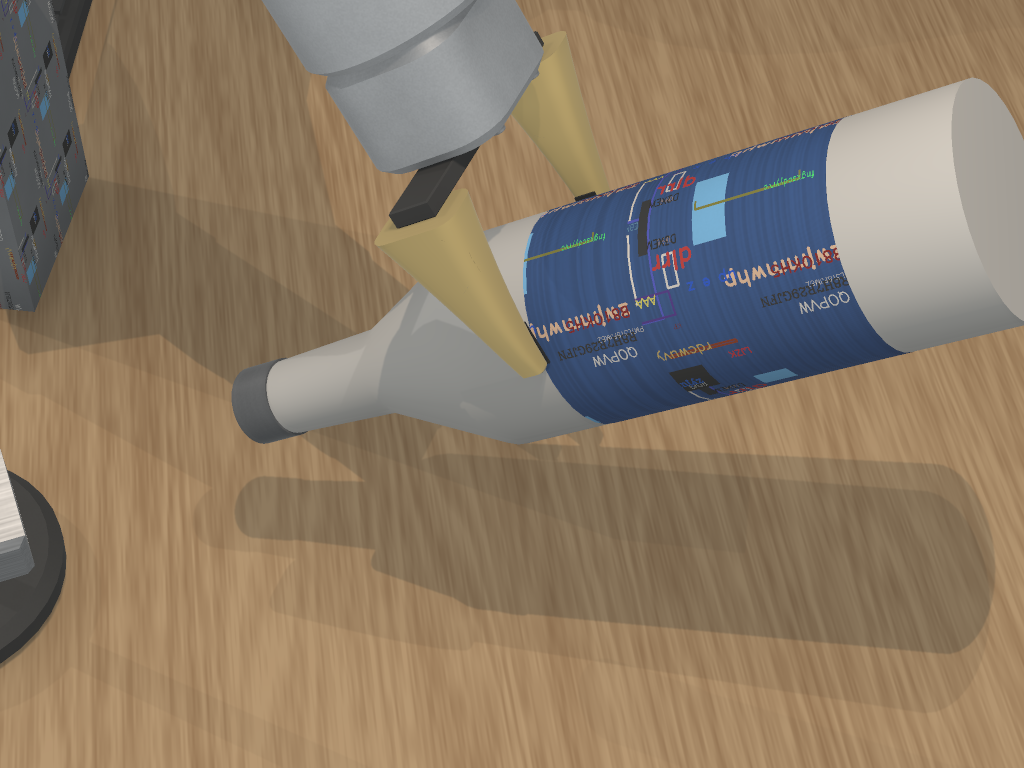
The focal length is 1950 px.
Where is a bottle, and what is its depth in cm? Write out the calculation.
Position in the image: (704, 283)
Endpoints: (602, 193), (670, 409)
Size in the image = √((670 − 602)² + (409 − 193)²) = 226 px
Actual size ≈ 7.4 cm
Distance = focal length × actual size ÷ size in the image = 1950 × 7.4 ÷ 226 = 63.8 cm
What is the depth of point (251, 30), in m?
1.044
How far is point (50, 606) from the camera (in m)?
0.789
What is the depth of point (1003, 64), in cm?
103.0
